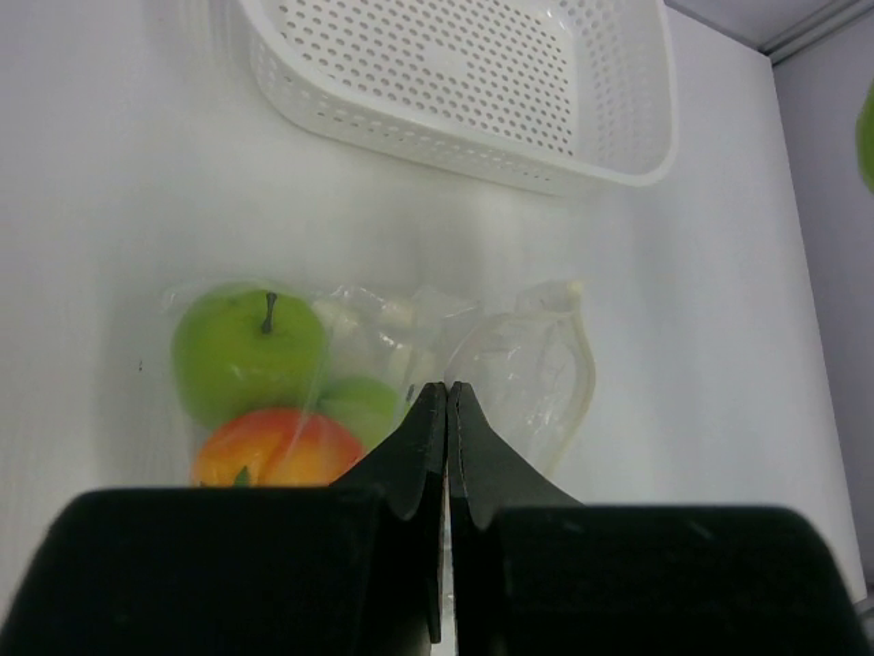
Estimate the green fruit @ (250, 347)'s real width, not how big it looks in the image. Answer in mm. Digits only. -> 89
